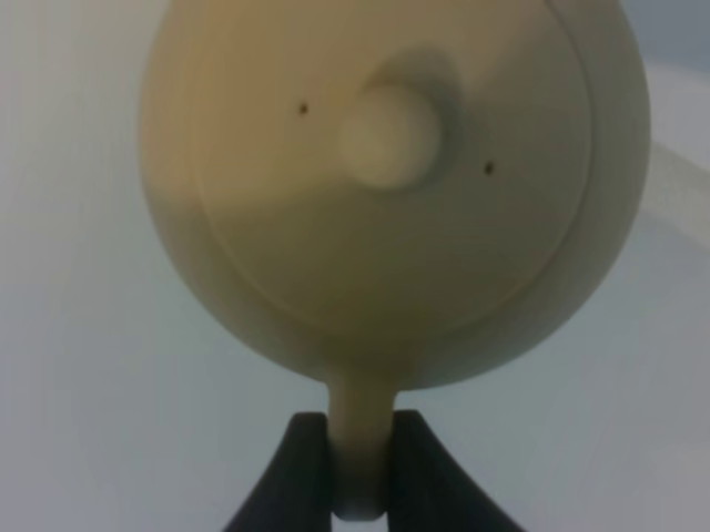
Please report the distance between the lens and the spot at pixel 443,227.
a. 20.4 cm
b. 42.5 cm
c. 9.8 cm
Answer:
c.
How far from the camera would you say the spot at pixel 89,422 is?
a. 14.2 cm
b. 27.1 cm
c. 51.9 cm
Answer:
b.
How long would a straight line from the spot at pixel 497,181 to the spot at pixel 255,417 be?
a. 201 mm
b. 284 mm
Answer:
a.
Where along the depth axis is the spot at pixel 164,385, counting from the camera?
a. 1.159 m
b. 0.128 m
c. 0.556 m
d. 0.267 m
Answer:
d.
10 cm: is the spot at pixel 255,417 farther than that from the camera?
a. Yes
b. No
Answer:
a.
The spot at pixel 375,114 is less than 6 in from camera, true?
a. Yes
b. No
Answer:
a.
